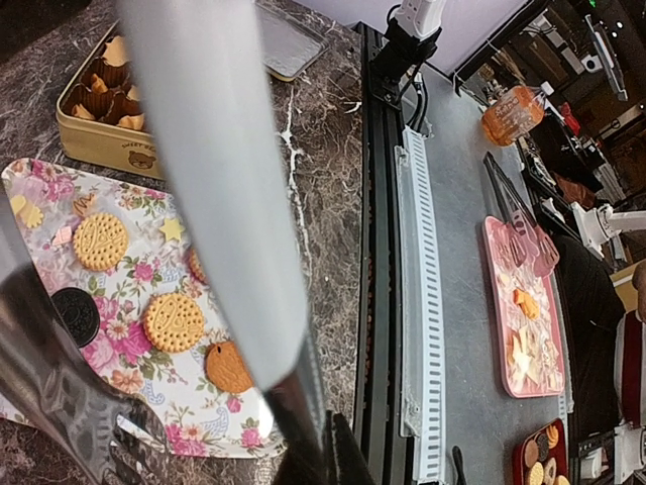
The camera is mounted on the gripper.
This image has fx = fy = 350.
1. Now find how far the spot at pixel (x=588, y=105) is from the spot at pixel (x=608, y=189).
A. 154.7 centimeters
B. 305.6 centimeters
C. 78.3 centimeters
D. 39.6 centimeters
A
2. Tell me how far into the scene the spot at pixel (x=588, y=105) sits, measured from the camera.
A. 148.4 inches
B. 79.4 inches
A
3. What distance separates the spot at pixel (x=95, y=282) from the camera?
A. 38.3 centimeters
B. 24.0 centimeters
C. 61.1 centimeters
B
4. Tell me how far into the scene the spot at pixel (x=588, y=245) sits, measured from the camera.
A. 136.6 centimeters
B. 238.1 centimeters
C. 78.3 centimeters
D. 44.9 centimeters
C
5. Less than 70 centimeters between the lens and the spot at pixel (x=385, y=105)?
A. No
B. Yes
B
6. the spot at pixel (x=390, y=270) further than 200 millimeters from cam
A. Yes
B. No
A
